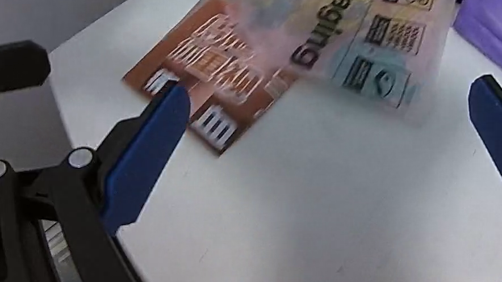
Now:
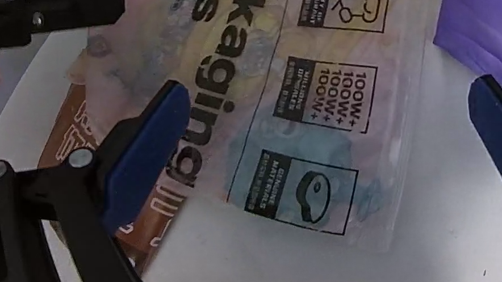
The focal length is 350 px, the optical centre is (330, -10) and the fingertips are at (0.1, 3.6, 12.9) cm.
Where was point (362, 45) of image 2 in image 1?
[418, 15]
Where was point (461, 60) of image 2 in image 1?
[467, 37]
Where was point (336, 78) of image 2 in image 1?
[402, 28]
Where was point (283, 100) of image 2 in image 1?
[371, 34]
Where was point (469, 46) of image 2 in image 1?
[473, 24]
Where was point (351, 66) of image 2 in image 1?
[411, 23]
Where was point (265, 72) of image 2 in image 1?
[361, 19]
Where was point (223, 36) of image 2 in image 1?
out of view
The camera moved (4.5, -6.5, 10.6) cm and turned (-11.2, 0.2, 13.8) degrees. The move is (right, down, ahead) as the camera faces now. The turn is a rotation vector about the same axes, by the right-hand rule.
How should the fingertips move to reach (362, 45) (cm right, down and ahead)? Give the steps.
Same point in image 1: (418, 15)
Lens distortion: small
Without the rotation = (418, 15) rotated by (11.2, -0.2, -13.8) degrees = (413, -75)
Disparity in y = -75 - 45 = -120 px
Pixels from centre = -75 - (-10) = -65 px
Depth = (focal length × move down - pixels from centre × move ahead) / disparity = (350 × (-6.5) - (-65) × 10.6) / (-120) = (-2275 - (-689)) / (-120) = -1586 / (-120) = 13.2 cm
Right of the camera = (x - centre x) × depth / focal length = (362 - 330) × 13.2 / 350 = 1.2 cm
Down from the camera = (y - centre y) × depth / focal length = (45 - (-10)) × 13.2 / 350 = 2.1 cm
Offset = (right, down, depth) - fingertips = (1.2, 2.1, 13.2) - (0.1, 3.6, 12.9) = (1.1, -1.5, 0.3) cm
Between the fingers? maybe
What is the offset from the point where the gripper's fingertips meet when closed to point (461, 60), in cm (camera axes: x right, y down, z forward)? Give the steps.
Same point in image 1: (467, 37)
Lens distortion: small
Without the rotation = (467, 37) rotated by (11.2, -0.2, -13.8) degrees = (465, -65)
Disparity in y = -65 - 60 = -125 px
Pixels from centre = -65 - (-10) = -55 px
Depth = (focal length × move down - pixels from centre × move ahead) / disparity = (350 × (-6.5) - (-55) × 10.6) / (-125) = (-2275 - (-583)) / (-125) = -1692 / (-125) = 13.5 cm
Right of the camera ≈ 5.5 cm
Down from the camera ≈ 2.9 cm
Offset = (right, down, depth) - fingertips = (5.5, 2.9, 13.5) - (0.1, 3.6, 12.9) = (5.4, -0.7, 0.6) cm
Between the fingers? no
